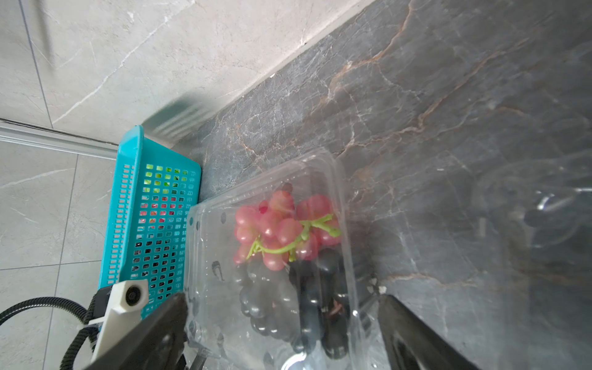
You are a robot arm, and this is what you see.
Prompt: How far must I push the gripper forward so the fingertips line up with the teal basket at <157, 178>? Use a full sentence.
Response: Ignoring sideways offset, the teal basket at <157, 178> is ahead of the fingertips along the gripper's pointing direction by 8.5 inches.

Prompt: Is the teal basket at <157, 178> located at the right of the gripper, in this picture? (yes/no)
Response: no

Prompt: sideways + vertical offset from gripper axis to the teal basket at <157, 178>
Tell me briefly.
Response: It's 7.6 inches left and 1.6 inches down.

